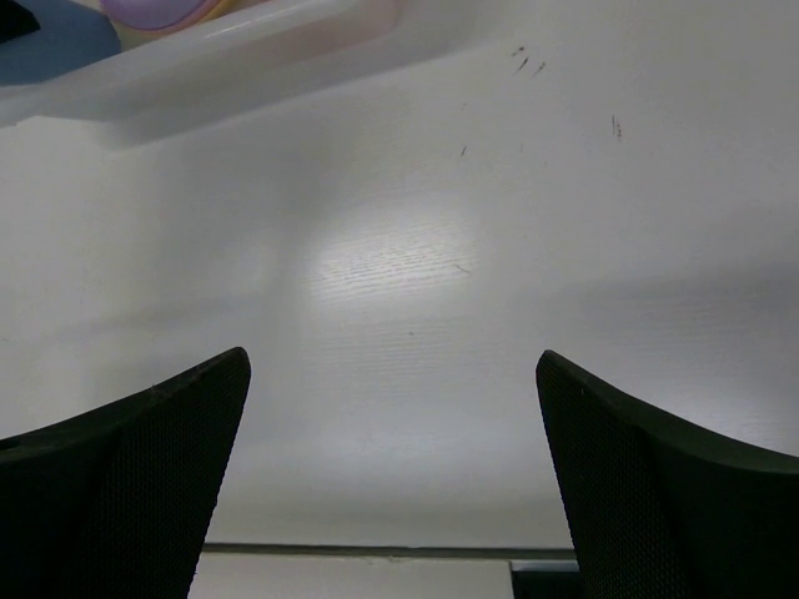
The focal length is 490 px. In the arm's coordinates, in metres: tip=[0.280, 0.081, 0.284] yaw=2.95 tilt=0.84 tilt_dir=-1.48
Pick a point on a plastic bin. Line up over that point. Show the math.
Plastic bin: pixel (306, 28)
Where the gripper would land: (504, 297)
Gap right in the image: about -0.115 m
Gap up in the image: about 0.182 m
Image right, in the arm's axes = (cos(yaw), sin(yaw)) = (cos(2.95), sin(2.95)) = (-0.982, 0.190)
Image up, in the arm's axes = (-sin(yaw), cos(yaw)) = (-0.190, -0.982)
Move = gap right * image right + gap up * image up = -0.115 * (-0.982, 0.190) + 0.182 * (-0.190, -0.982) = (0.078, -0.201) m
New position = tip + move = (0.280, 0.081) + (0.078, -0.201) = (0.358, -0.120) m
Distance to move = sqrt(0.078^2 + (-0.201)^2) = 0.216 m
Lined up before moving (within 0.02 m)? 0.216 >= 0.02, so no
